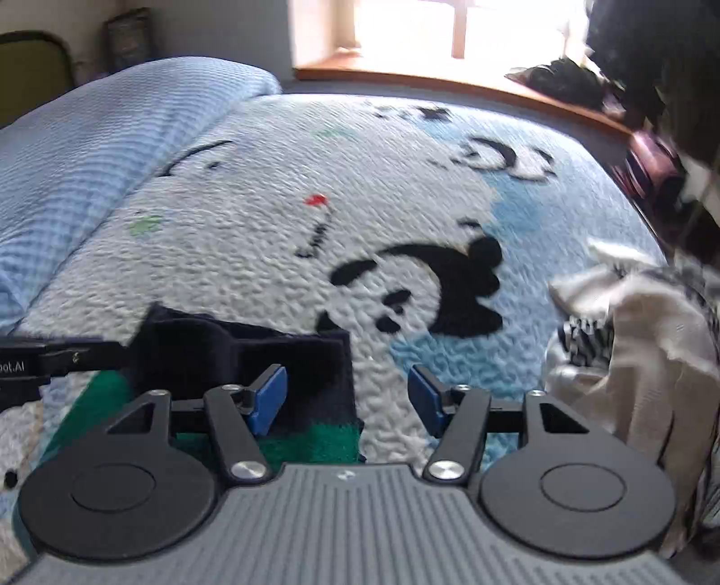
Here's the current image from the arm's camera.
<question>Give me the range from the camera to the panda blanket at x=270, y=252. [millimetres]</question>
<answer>Approximately 390 mm.</answer>
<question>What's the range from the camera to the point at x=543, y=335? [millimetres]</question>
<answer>Approximately 283 mm.</answer>
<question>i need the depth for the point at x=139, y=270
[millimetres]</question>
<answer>Approximately 389 mm.</answer>
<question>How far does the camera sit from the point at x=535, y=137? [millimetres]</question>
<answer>Approximately 650 mm.</answer>
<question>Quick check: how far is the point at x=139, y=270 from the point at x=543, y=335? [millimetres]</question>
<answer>Approximately 483 mm.</answer>
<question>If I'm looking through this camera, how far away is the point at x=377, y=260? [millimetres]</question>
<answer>Approximately 366 mm.</answer>
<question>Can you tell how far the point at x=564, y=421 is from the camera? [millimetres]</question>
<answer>Approximately 71 mm.</answer>
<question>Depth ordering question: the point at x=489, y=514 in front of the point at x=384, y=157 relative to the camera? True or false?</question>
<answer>True.</answer>
